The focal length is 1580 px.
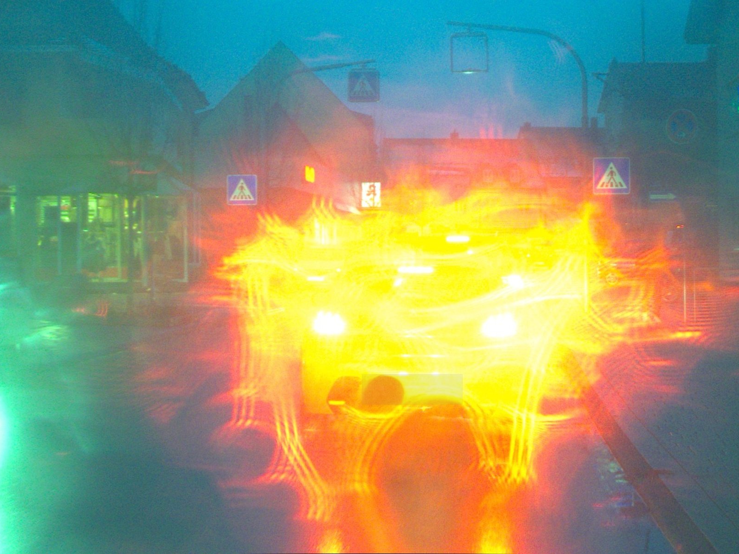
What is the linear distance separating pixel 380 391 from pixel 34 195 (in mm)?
36153

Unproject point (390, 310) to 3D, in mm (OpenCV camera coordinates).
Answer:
(152, 232, 11139)

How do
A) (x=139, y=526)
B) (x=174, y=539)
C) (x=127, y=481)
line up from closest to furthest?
(x=174, y=539) < (x=139, y=526) < (x=127, y=481)

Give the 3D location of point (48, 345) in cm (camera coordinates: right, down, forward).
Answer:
(-400, 84, 1973)

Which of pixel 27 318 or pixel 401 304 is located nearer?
pixel 401 304

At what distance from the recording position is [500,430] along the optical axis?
11098 mm

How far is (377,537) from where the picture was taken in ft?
36.7

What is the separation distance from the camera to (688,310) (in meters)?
27.4

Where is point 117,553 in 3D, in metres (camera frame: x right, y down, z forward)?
(-1.24, 1.35, 7.76)

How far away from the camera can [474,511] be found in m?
11.2

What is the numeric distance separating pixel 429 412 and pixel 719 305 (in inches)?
671

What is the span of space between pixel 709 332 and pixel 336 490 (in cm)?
1702

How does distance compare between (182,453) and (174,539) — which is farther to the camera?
(182,453)

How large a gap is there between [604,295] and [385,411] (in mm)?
21921

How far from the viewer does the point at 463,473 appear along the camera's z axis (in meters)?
11.1

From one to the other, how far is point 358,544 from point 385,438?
2.54ft

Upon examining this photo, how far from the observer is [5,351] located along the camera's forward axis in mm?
19389

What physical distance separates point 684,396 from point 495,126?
18.0m

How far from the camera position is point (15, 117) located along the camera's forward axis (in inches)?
1801

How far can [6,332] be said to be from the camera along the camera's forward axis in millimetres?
19473

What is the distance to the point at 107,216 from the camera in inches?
1883

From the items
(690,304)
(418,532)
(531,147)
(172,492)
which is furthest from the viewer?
(531,147)
